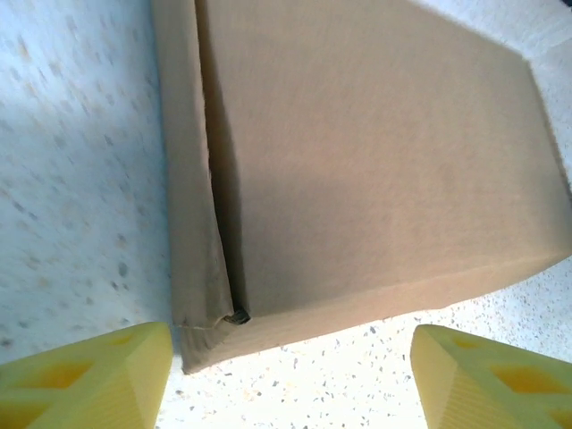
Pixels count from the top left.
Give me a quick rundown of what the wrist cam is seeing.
A brown cardboard box fills much of the view, with a folded edge and a small dark gap near its closest corner. It's on a pale surface with scattered flecks. Two yellow gripper fingers with orange patches show at the bottom left and right corners.

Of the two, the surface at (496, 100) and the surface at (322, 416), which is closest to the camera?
surface at (322, 416)

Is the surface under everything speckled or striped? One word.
Speckled

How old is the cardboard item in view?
Can't tell from a photo.

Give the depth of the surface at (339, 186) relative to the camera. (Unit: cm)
13.3

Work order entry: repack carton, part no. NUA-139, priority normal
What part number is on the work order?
The part number is NUA-139.

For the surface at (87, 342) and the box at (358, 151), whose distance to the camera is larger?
box at (358, 151)

